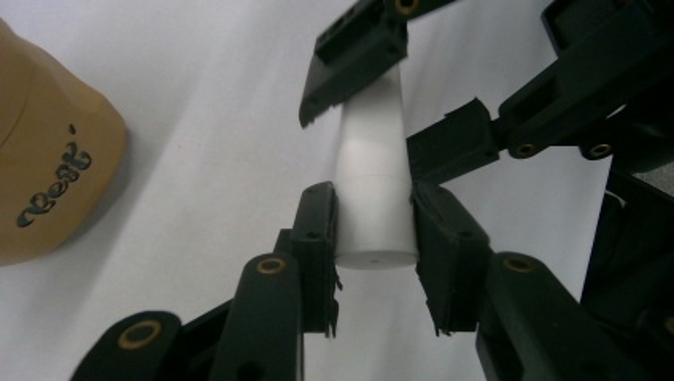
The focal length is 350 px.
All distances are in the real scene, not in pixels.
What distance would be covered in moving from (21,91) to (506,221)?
0.637 ft

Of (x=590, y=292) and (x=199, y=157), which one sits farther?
(x=590, y=292)

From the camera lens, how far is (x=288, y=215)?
0.162 meters

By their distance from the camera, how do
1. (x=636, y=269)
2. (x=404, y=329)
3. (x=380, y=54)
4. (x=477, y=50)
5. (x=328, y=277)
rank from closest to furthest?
1. (x=328, y=277)
2. (x=380, y=54)
3. (x=404, y=329)
4. (x=477, y=50)
5. (x=636, y=269)

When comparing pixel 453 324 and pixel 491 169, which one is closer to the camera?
pixel 453 324

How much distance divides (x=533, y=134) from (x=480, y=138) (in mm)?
15

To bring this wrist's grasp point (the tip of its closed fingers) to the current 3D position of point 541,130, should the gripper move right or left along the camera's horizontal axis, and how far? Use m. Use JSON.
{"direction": "right", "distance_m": 0.052}

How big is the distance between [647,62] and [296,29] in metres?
0.147

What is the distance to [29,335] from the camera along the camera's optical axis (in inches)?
5.65

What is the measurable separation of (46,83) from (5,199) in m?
0.039

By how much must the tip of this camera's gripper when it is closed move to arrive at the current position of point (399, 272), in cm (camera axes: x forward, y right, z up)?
(4.7, 2.0, -3.1)

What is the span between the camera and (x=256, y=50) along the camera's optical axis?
176 mm

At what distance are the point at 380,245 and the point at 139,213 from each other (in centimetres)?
12.8

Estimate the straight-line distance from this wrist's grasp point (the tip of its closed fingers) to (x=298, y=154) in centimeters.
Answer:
6.6

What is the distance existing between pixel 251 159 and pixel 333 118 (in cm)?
4.5

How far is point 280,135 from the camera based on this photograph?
16.9 cm

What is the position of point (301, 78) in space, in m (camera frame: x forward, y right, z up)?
(0.175, -0.018, 0.057)

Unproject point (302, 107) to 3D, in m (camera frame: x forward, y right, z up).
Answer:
(0.112, -0.011, 0.027)

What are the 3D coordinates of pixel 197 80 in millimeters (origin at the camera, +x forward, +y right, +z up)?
(171, -69, 55)

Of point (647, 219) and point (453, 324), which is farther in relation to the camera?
point (647, 219)

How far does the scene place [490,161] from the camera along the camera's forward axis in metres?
0.115

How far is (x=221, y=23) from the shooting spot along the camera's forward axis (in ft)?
0.582

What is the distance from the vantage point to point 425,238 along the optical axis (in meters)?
0.080

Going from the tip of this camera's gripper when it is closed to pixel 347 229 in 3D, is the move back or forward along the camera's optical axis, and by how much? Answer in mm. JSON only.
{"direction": "back", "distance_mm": 33}

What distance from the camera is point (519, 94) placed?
111 millimetres

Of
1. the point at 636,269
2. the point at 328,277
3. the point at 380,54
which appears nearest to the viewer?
the point at 328,277

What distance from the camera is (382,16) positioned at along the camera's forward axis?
0.314 ft
